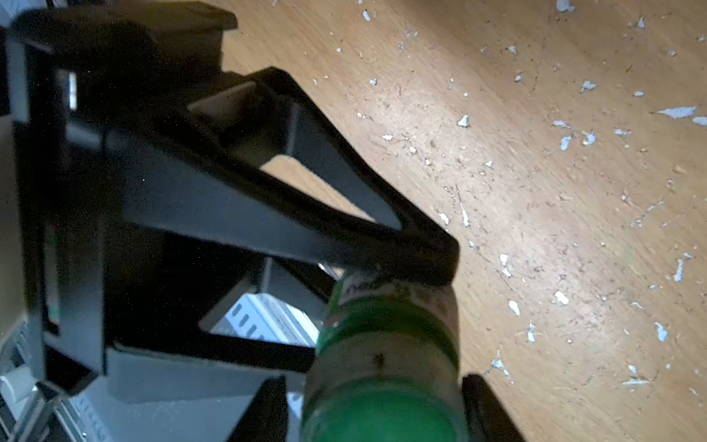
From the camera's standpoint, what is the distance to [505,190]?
260 millimetres

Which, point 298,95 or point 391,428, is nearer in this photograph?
point 391,428

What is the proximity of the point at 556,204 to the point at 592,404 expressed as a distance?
116 millimetres

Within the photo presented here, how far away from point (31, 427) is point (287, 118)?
0.869 m

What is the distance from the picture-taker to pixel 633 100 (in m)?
0.212

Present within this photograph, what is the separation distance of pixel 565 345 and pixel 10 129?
28.2 centimetres

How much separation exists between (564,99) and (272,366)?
196 millimetres

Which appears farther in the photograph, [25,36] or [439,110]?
[439,110]

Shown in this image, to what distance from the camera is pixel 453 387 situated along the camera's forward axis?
3.45 inches

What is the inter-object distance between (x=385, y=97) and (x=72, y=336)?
0.691 ft

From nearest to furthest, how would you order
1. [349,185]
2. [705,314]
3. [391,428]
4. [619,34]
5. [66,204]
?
[391,428]
[66,204]
[349,185]
[619,34]
[705,314]

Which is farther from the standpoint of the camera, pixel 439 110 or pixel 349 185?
pixel 439 110

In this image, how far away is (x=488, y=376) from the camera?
0.308 m

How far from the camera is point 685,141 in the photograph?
207mm

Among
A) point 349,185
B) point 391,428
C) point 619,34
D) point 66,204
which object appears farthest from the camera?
point 619,34

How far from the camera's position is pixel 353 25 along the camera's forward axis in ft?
0.900

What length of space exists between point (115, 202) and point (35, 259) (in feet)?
0.113

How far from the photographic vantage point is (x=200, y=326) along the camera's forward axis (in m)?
0.133

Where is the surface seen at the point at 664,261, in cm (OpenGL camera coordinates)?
(16.1, -1.8, -23.1)

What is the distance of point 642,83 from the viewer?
20.7cm

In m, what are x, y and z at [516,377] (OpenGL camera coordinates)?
(0.105, -0.091, -0.297)

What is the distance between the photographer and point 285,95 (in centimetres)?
13.3

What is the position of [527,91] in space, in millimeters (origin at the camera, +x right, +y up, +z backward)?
(97, 68, -235)
